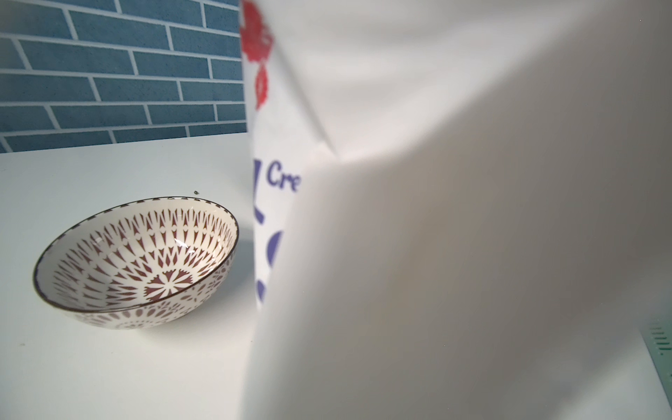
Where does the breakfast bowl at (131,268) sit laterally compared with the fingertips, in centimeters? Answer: 17.8 to the left
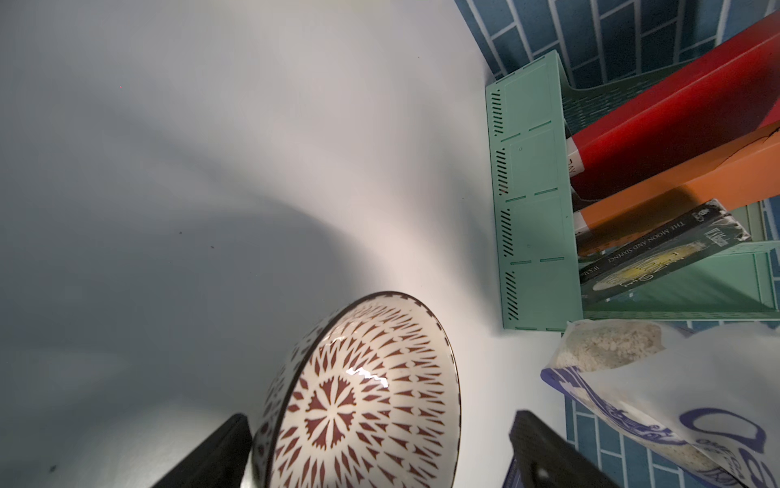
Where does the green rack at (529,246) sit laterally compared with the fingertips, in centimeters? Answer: 18.8 to the right
